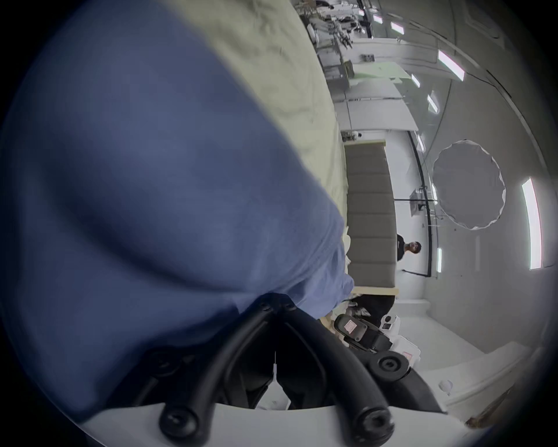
From the viewpoint, the spot at [378, 143] is farther than the spot at [286, 221] by approximately 98.9cm.
From the viewpoint, the spot at [294, 227] is farther than the spot at [216, 179] by approximately 4.8cm.
Seen from the camera, the spot at [193, 298] lies at a depth of 7.6cm.
From the viewpoint of this photo, the spot at [175, 316] is 6.7cm away.
Measured point to point, the spot at [175, 316] and the spot at [216, 179] are 7.8cm apart.
The spot at [166, 170] has a depth from the camera of 6.3cm.
The real-world distance between the spot at [378, 143] and the spot at [294, 227] is approximately 145.0cm.
The 3D distance between the spot at [193, 298] and the spot at [286, 221] comes to 8.4cm.
